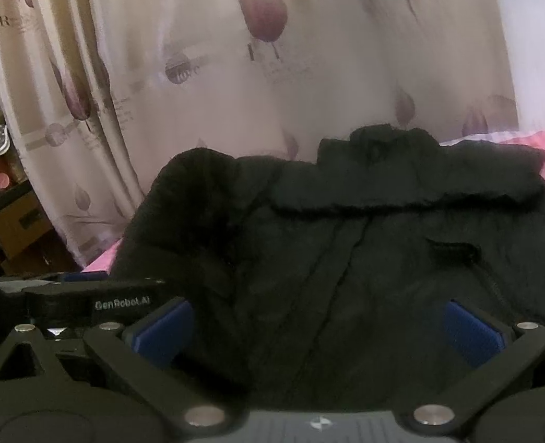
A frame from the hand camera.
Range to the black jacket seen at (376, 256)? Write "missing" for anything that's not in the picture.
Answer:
around 16.0 inches
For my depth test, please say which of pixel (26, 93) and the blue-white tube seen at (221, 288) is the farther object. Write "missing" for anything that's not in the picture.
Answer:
missing
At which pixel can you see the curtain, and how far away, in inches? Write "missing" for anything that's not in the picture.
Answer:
(246, 16), 26.4 inches
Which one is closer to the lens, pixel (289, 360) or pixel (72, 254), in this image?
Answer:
pixel (289, 360)
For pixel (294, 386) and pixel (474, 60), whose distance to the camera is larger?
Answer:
pixel (474, 60)
